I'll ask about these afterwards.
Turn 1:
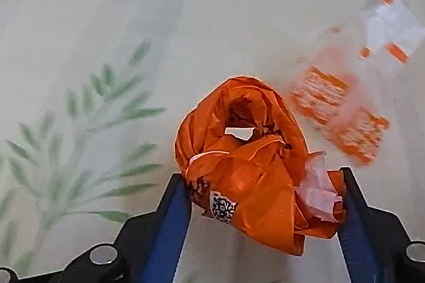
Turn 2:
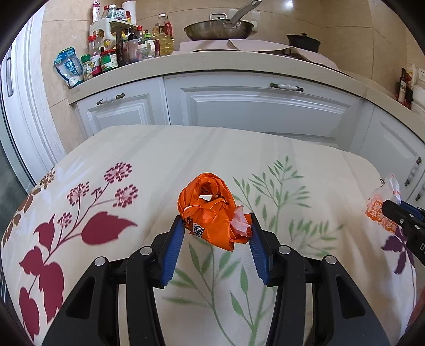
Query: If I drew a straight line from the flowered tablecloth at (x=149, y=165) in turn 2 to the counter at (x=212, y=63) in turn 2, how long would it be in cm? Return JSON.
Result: {"value_cm": 34.9}
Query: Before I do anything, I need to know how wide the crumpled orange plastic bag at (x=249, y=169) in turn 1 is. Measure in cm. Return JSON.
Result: {"value_cm": 5.1}
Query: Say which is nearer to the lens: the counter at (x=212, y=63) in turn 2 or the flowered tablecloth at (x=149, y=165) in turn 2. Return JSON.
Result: {"value": "flowered tablecloth"}
